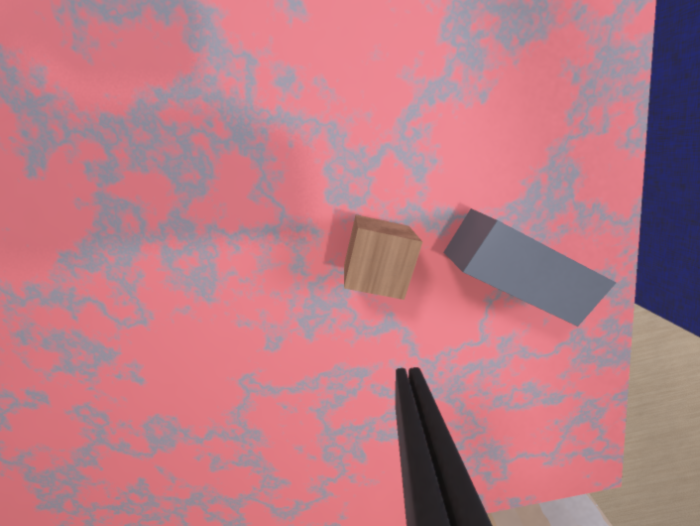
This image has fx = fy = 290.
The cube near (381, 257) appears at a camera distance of 7.7 inches.
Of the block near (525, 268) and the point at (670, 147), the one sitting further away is the point at (670, 147).
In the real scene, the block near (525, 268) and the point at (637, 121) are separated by 5.3 inches, point to point.
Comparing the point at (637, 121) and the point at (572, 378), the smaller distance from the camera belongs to the point at (637, 121).
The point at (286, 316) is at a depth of 10.2 inches.
